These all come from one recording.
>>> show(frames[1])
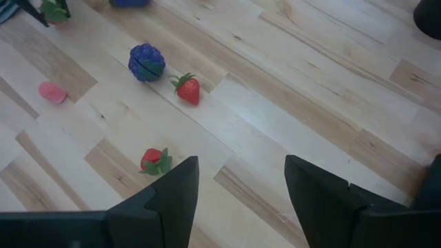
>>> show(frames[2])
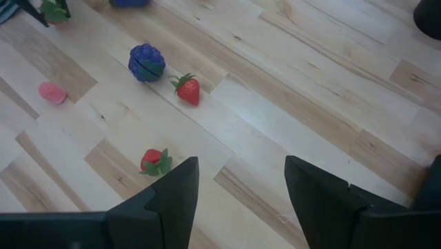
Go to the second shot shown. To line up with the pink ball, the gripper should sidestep left.
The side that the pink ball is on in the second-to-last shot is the left.
